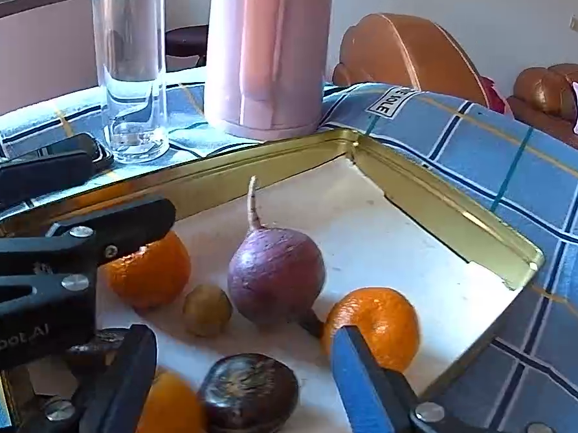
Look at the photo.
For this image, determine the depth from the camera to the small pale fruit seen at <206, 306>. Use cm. Roughly 19.5 cm
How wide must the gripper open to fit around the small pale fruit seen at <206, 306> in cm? Roughly 2.5 cm
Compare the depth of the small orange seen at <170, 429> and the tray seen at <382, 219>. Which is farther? The tray
